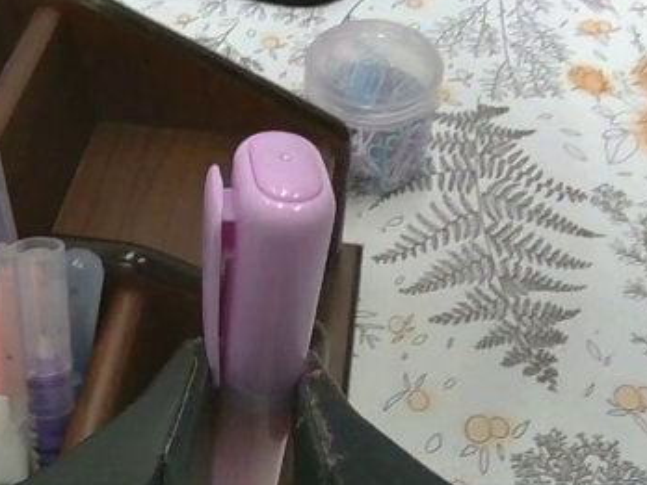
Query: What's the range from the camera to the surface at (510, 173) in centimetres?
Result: 35 cm
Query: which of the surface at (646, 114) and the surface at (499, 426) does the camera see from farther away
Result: the surface at (646, 114)
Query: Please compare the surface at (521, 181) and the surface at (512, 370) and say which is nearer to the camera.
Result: the surface at (512, 370)
